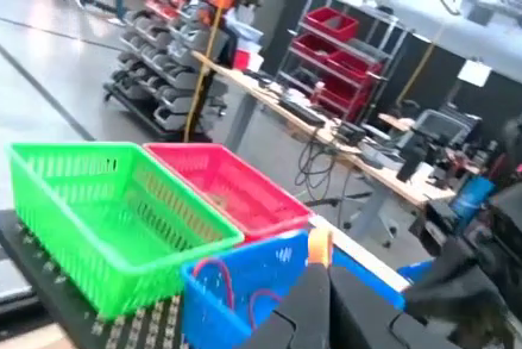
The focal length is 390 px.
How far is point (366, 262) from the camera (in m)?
0.80
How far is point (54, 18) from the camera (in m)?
4.16
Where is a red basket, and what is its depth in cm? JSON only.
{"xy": [263, 210], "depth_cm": 42.9}
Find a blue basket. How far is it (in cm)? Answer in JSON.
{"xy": [266, 263], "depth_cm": 32.7}
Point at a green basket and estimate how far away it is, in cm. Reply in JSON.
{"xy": [120, 222], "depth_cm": 34.6}
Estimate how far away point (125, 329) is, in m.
0.25
